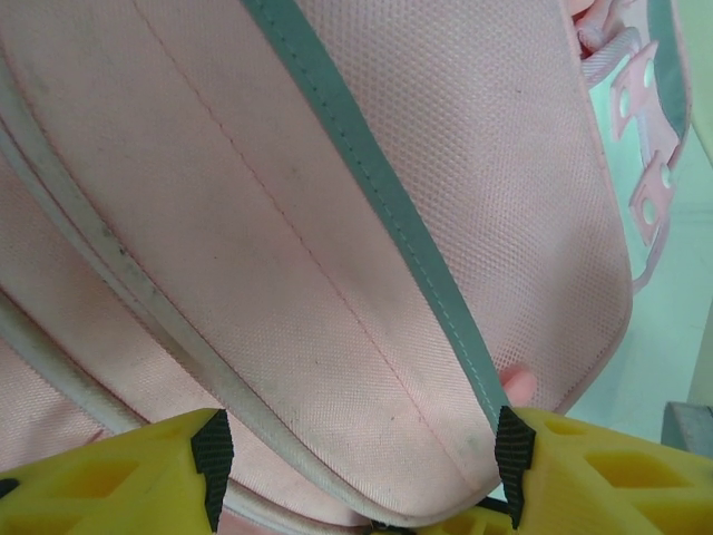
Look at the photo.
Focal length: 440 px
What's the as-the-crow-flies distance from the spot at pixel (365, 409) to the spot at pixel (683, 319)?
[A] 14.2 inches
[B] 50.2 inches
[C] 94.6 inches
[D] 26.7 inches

[D] 26.7 inches

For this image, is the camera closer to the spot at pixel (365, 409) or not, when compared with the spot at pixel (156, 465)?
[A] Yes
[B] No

[B] No

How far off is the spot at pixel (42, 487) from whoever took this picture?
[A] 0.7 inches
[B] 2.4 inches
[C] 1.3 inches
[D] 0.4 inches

[B] 2.4 inches

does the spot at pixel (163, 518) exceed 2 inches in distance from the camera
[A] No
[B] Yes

[B] Yes

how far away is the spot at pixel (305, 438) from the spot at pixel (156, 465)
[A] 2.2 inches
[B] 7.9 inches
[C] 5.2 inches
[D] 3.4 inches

[A] 2.2 inches

